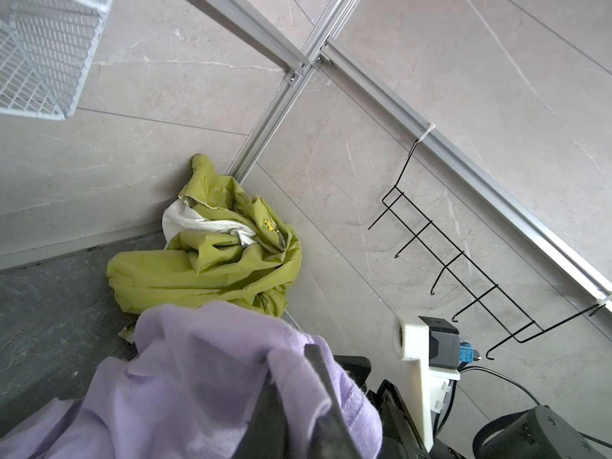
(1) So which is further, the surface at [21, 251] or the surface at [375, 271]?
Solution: Probably the surface at [375, 271].
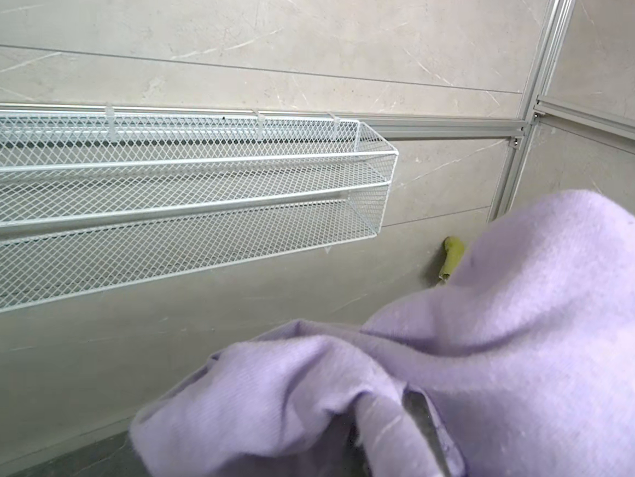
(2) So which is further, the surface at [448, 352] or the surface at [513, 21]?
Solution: Probably the surface at [513, 21].
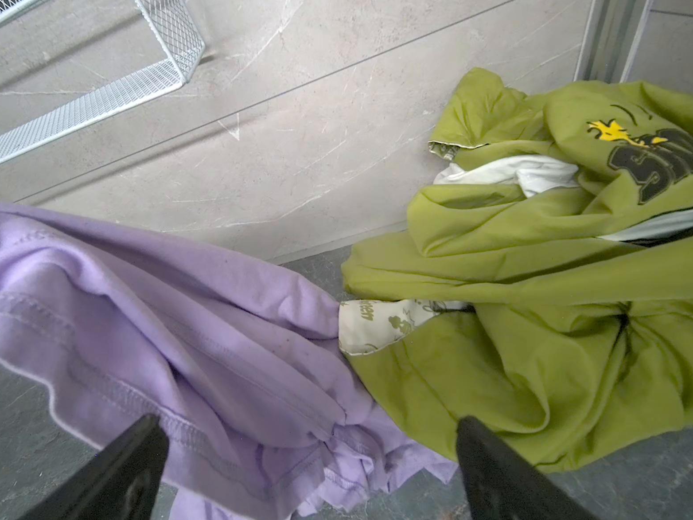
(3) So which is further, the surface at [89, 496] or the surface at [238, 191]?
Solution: Probably the surface at [238, 191].
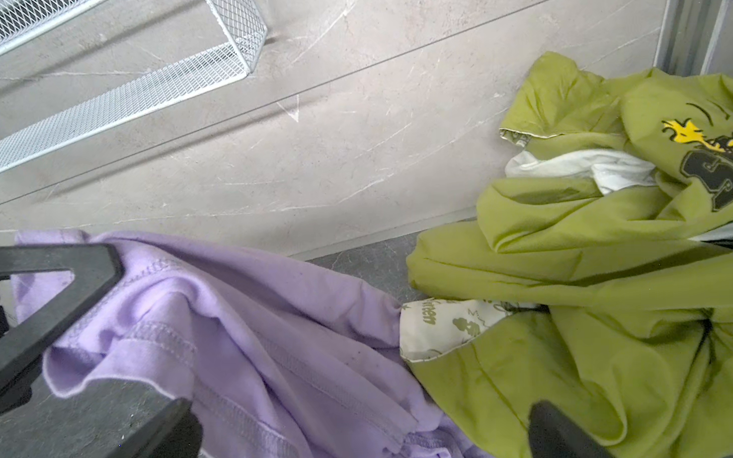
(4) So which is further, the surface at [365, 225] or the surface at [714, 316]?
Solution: Probably the surface at [365, 225].
